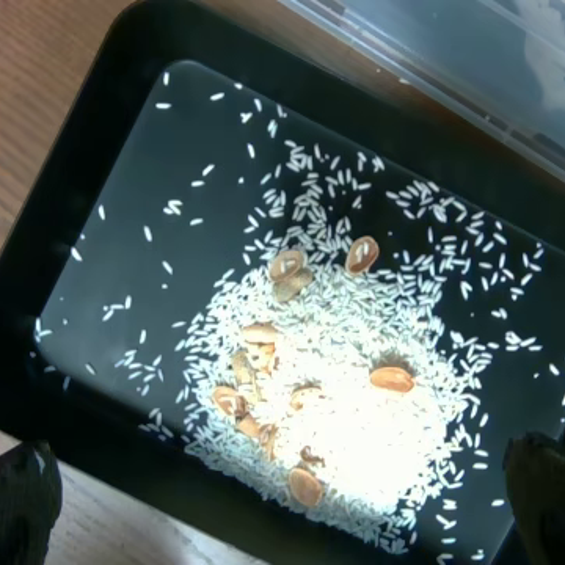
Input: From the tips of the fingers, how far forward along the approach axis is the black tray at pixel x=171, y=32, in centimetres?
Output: 17.5 cm
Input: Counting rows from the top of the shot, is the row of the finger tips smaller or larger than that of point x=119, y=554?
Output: Smaller
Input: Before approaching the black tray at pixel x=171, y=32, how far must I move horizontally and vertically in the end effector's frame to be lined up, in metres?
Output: Left 0.046 m and up 0.073 m
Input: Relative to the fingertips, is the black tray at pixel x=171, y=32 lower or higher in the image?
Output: Higher
